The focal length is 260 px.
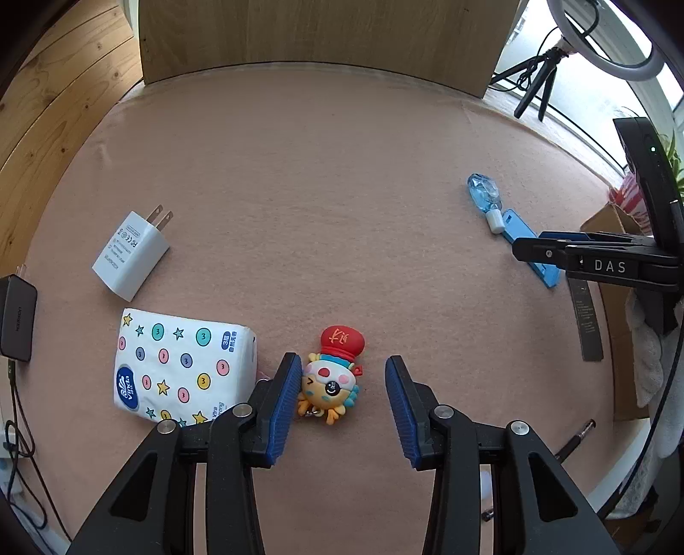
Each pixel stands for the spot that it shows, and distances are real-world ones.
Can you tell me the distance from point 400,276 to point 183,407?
0.455ft

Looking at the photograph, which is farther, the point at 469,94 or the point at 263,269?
the point at 469,94

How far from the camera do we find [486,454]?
0.061 m

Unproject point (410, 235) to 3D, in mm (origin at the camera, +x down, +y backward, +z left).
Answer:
(-38, -172, -45)

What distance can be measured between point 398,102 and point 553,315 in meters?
0.274

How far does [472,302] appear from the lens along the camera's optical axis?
0.162m

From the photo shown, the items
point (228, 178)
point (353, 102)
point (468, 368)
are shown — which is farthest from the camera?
point (353, 102)

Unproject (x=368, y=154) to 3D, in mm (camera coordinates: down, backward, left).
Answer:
(-113, -196, -21)

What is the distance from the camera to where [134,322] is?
0.098 m

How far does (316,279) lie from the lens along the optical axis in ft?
0.495

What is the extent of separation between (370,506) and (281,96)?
352mm

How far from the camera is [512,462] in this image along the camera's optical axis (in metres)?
0.050

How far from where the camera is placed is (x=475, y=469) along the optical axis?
0.161 ft

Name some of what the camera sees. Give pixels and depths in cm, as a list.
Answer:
- little cartoon keychain (331, 380): 11.7 cm
- table (342, 171): 18.4 cm
- tissue pack (180, 363): 9.5 cm

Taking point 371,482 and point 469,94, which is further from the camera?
point 469,94

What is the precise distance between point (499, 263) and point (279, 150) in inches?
7.67

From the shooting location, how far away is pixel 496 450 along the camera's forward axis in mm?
60

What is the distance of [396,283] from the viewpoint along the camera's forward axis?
15.8 centimetres
